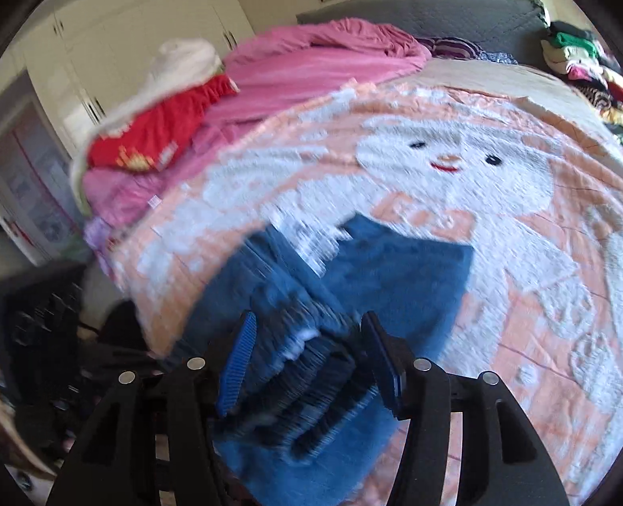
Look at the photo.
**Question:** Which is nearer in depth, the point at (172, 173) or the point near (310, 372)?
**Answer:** point near (310, 372)

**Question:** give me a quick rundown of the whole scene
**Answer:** A bed with a peach and white cartoon-patterned blanket fills most of the view, with a crumpled blue denim item on it near two black gripper arms. Pink and red fabrics are heaped along the left side of the bed, and a stack of folded clothes sits at the far right. Cream cabinets with dark handles are in the background.

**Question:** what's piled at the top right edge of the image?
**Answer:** It's a stack of folded clothes in mixed colours.

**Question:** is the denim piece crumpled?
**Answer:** Yes, it's bunched up.

